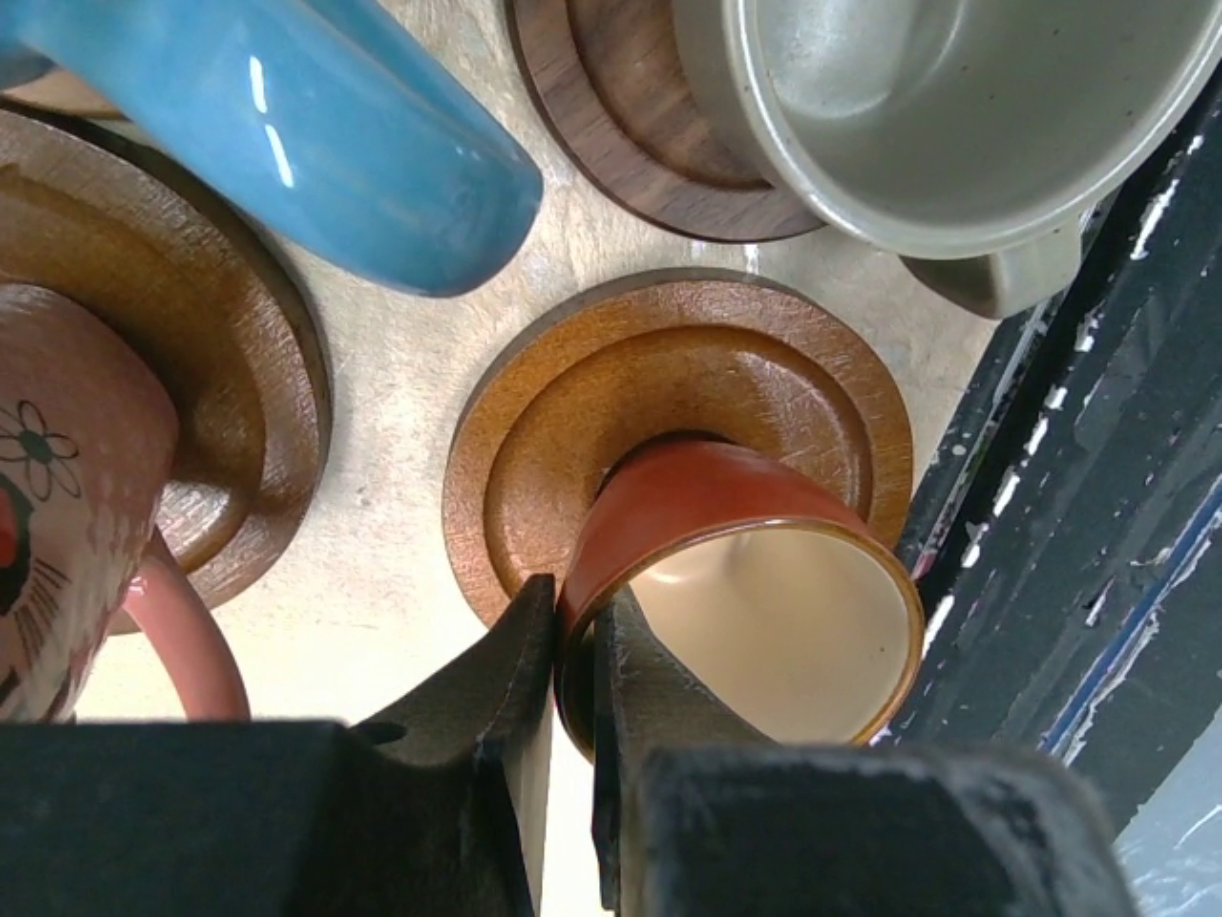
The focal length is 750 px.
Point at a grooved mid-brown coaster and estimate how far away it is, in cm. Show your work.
Pixel: (663, 352)
Opposite edges: (446, 472), (894, 385)
Size in pixels = √((894 − 446)² + (472 − 385)²) = 456 px
True size ≈ 9.8 cm
Distance from the camera = focal length × true size / size in pixels = 750 × 9.8 / 456 = 16.1 cm
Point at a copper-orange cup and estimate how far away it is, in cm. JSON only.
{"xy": [760, 581], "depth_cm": 16.4}
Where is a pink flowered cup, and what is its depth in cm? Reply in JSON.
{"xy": [86, 415], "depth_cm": 10.9}
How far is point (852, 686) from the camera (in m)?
0.139
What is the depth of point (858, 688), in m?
0.138
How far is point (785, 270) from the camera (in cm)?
15.7
